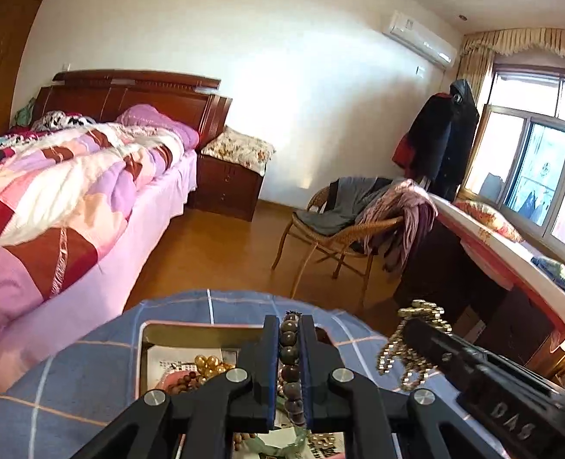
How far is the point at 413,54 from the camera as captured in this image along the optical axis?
2.041m

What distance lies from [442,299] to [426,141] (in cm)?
125.3

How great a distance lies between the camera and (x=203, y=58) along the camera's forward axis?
1.902 m

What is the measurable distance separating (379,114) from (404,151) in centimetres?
50.9

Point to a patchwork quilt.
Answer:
(45, 198)

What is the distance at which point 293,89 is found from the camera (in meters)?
2.129

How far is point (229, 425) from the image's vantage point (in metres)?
0.058

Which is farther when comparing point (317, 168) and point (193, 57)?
point (317, 168)

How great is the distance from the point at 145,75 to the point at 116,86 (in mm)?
274

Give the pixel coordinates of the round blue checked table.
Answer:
(66,389)

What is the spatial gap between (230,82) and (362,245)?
1.782 metres

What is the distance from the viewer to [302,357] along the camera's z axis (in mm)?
84

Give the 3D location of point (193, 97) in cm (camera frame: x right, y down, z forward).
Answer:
(-71.3, -108.1, 188.5)

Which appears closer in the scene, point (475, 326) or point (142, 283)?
point (142, 283)

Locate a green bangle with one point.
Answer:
(278, 443)

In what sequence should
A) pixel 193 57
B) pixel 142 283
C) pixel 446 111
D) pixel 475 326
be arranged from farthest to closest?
pixel 193 57 > pixel 446 111 > pixel 475 326 > pixel 142 283

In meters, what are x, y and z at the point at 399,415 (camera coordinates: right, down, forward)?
(0.034, 0.053, 0.057)

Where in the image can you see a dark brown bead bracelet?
[288, 367]

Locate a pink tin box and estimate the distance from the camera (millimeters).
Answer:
(145,337), 210 millimeters

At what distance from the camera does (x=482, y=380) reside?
0.223 feet

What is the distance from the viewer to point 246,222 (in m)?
2.145

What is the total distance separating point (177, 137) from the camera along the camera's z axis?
62.23 inches
